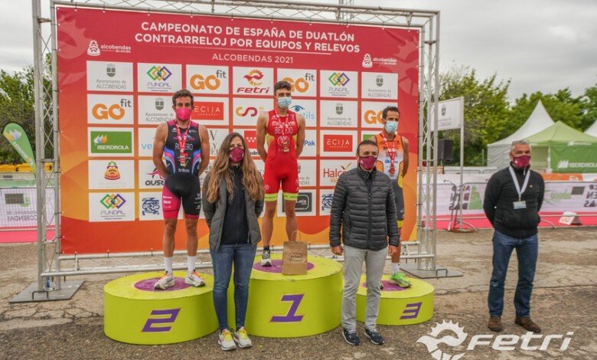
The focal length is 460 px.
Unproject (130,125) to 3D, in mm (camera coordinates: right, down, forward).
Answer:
(-2289, -746, 6332)

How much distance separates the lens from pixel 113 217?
6.36 m

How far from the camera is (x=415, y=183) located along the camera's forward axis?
290 inches

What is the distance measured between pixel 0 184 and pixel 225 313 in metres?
10.6

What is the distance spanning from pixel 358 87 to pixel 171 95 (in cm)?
275

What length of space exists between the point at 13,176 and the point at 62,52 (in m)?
12.0

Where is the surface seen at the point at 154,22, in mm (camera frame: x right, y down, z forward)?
(-1948, -2135, 6309)

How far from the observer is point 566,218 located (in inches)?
503

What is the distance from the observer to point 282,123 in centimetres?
575

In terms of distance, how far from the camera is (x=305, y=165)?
693 centimetres

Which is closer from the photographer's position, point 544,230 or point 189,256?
point 189,256

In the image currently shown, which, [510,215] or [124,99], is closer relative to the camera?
[510,215]

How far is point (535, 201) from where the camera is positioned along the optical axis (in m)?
4.64

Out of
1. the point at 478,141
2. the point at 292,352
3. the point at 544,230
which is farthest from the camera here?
the point at 478,141

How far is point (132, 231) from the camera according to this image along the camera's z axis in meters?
6.45

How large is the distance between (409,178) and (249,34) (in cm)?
327

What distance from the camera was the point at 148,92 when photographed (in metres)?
6.36

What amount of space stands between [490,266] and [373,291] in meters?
4.30

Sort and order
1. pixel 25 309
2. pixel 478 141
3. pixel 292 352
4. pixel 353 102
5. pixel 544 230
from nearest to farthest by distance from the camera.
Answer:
pixel 292 352, pixel 25 309, pixel 353 102, pixel 544 230, pixel 478 141

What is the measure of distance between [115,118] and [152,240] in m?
1.75

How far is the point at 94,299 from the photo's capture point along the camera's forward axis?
5.99 metres

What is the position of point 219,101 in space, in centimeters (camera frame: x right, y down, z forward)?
(-112, -111, 658)

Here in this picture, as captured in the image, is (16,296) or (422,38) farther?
(422,38)
